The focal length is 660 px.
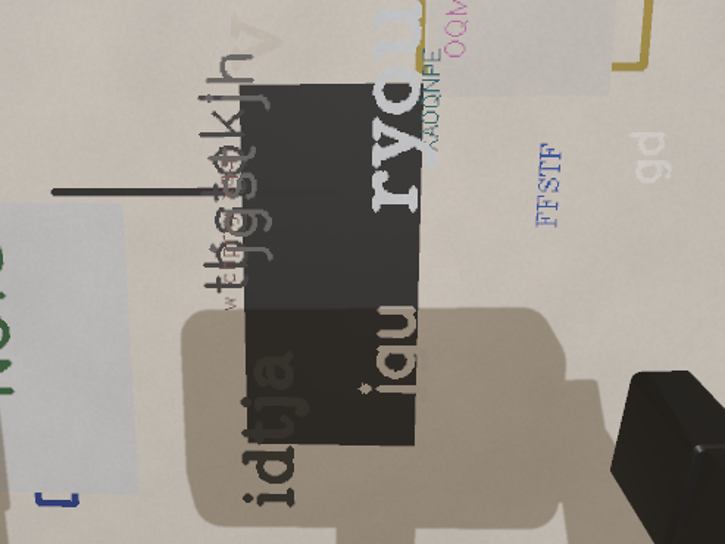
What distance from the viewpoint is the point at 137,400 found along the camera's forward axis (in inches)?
5.28

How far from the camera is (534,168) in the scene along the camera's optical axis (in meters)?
0.13

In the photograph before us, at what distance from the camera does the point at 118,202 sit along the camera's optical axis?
0.411ft

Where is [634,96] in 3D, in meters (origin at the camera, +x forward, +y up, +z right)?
(0.125, 0.032, 0.050)

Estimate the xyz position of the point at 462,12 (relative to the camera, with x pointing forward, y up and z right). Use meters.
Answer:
(0.121, 0.047, 0.018)

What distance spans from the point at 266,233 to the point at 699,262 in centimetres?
8.3

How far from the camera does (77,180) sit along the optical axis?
124 millimetres

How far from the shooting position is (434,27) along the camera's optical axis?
121mm

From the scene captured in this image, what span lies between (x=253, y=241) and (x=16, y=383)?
0.193ft

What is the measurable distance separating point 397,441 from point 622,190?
0.07 meters

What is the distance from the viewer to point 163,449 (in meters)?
0.14

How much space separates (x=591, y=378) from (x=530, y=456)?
0.067ft

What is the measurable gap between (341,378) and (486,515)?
42mm

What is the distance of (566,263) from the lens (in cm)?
13.1

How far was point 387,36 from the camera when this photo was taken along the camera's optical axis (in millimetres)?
121

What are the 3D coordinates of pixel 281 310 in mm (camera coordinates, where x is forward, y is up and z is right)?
(131, -8, -16)

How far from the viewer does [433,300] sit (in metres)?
0.13
